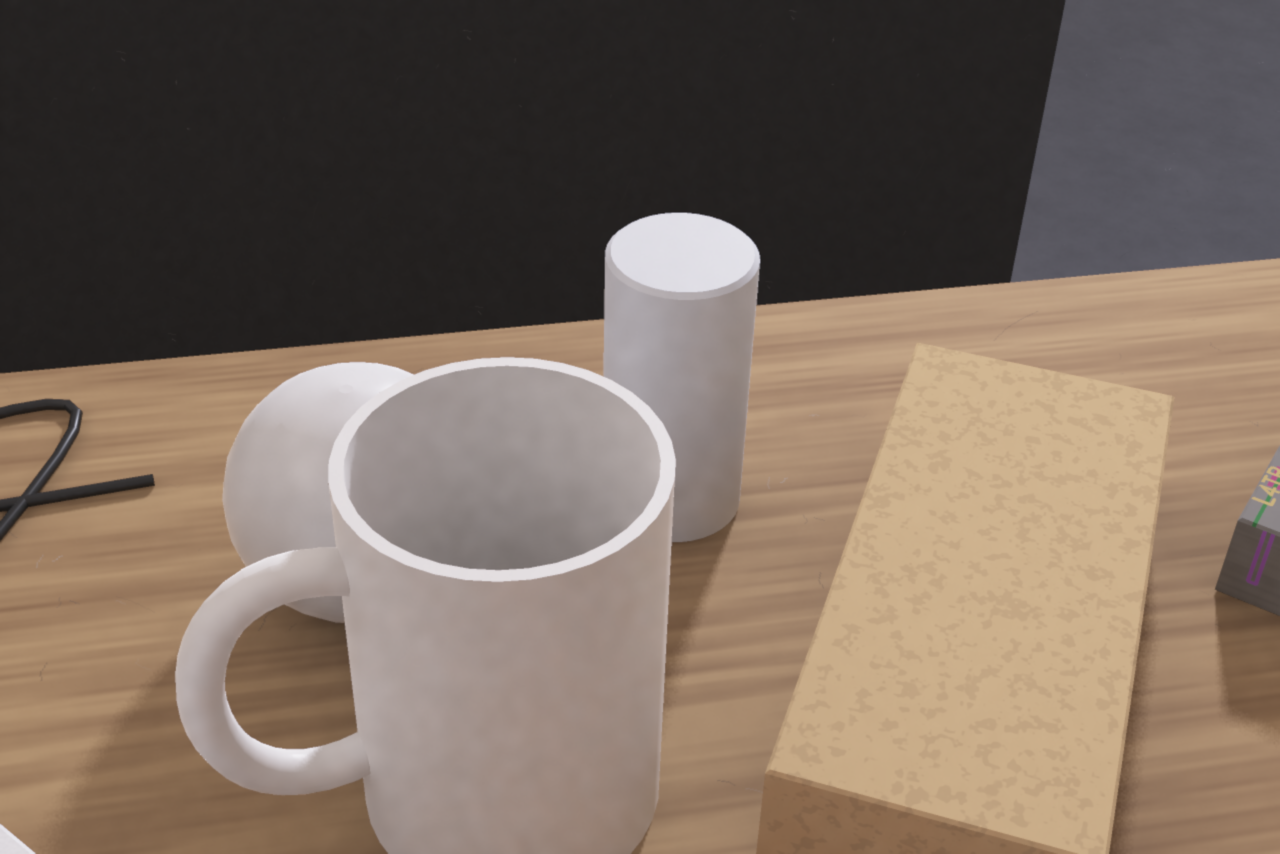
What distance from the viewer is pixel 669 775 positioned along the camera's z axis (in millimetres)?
410

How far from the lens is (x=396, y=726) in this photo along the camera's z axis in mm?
354

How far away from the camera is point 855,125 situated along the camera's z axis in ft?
3.07

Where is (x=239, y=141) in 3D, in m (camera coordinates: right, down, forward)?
(-0.205, -0.146, 0.871)

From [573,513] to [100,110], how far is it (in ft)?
1.80

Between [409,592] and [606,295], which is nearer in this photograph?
[409,592]

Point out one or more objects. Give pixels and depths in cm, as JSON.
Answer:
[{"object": "cylinder", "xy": [687, 350], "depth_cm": 43.1}]

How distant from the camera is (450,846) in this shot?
0.37m

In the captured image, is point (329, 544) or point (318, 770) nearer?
point (318, 770)

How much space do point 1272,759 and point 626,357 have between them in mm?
189

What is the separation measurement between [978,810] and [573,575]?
10.6 centimetres

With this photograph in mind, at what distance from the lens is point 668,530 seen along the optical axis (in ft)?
1.13

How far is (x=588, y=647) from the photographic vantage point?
336 millimetres

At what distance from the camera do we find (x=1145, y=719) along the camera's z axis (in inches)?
16.86

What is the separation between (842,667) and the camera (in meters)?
0.39

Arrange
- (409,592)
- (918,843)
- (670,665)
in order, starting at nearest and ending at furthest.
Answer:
(409,592), (918,843), (670,665)

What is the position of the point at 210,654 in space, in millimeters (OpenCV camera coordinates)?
(-86, 45, 340)

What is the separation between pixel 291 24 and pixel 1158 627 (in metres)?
0.55
